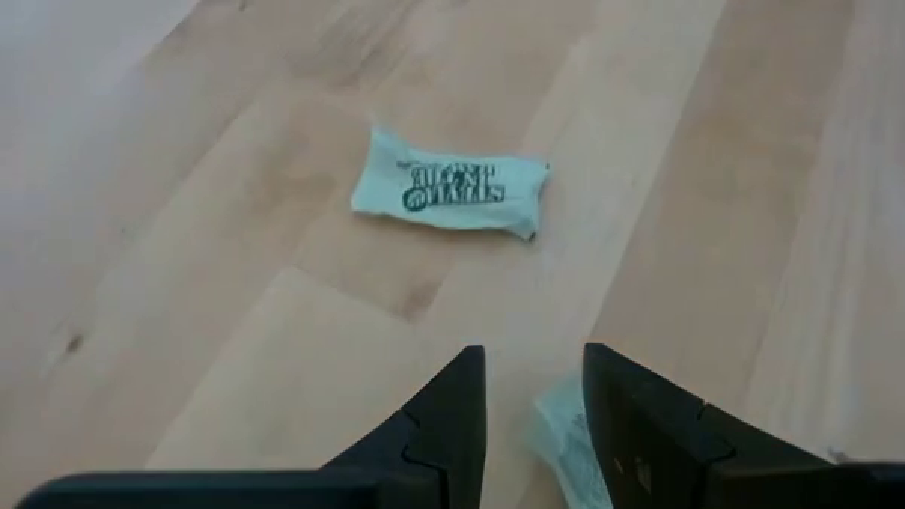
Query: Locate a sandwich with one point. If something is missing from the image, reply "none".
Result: none
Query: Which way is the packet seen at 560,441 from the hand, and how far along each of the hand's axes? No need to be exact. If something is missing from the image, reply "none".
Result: Right 0 inches, down 1 inch, forward 0 inches.
